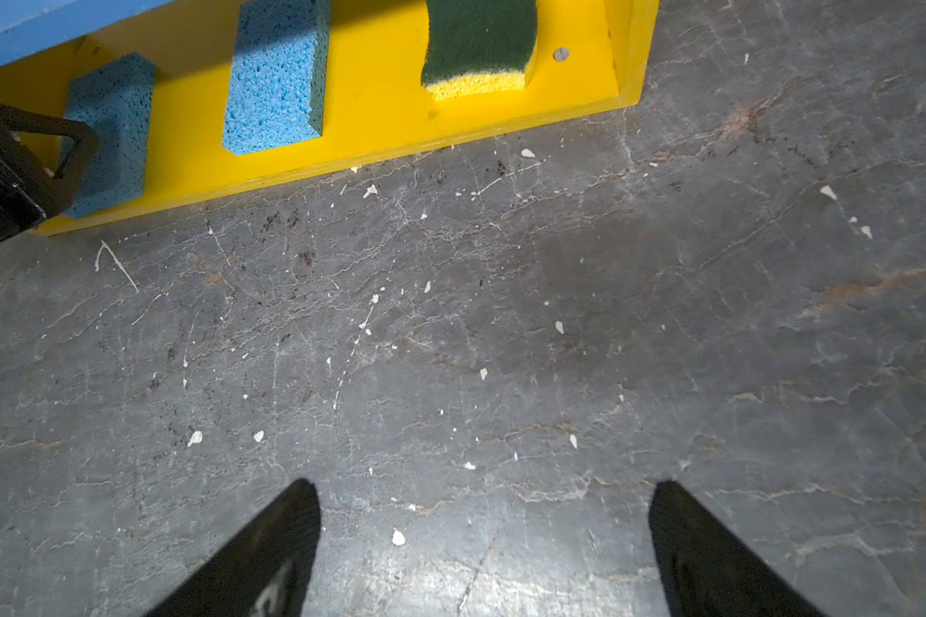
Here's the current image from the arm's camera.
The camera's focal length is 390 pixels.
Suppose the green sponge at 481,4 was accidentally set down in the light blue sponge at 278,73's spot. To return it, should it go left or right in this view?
right
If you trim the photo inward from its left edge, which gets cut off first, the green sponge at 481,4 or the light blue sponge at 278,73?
the light blue sponge
